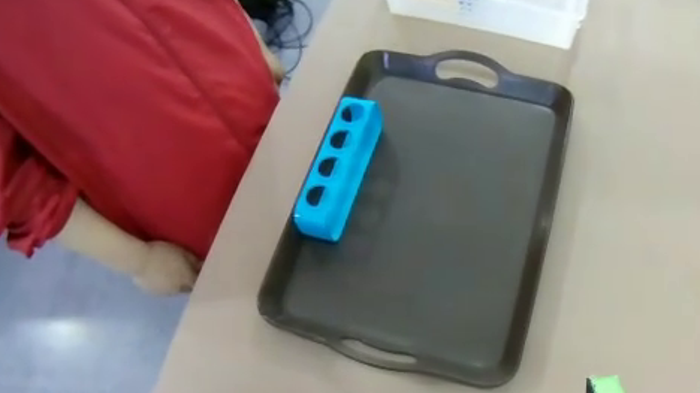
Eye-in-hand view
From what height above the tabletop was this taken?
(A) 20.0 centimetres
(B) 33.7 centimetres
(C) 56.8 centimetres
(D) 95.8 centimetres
(C)
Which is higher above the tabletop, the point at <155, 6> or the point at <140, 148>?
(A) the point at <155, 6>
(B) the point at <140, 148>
(A)
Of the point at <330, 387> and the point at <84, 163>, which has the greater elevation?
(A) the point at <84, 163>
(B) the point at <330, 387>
(A)
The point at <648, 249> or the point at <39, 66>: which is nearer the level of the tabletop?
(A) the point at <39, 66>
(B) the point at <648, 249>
(B)
